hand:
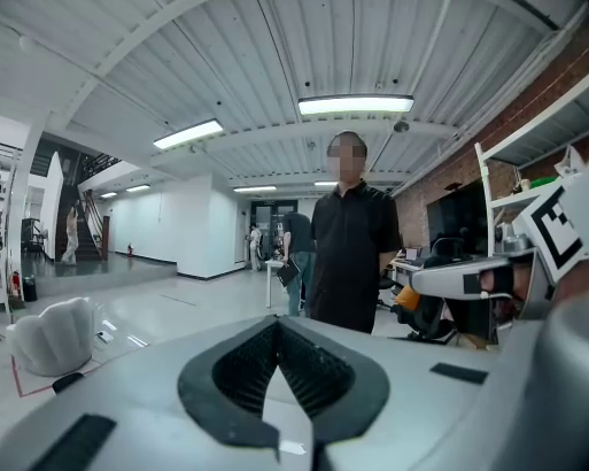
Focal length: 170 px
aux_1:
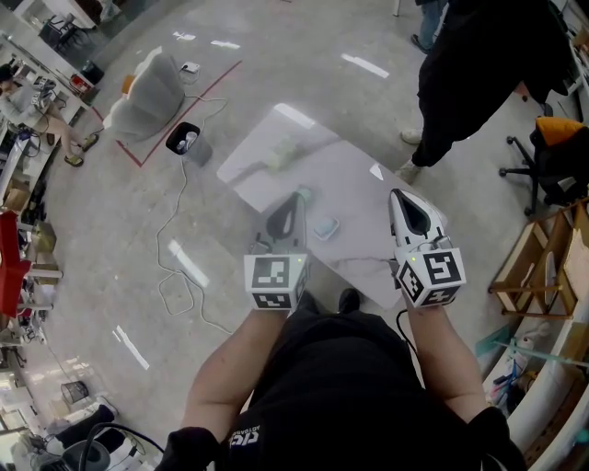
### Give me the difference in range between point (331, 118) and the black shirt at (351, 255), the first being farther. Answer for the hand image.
1.49 meters

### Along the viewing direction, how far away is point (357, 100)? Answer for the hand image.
1.44 meters

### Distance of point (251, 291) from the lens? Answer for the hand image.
3.42 meters

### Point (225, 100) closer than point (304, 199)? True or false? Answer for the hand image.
True

